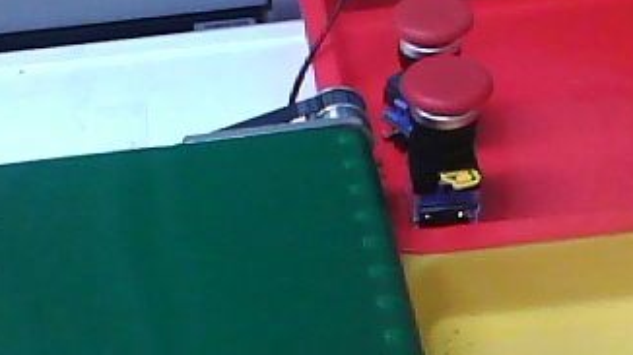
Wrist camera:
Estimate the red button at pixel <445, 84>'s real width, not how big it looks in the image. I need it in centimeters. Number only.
3.7
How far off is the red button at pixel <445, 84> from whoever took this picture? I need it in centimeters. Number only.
40.1
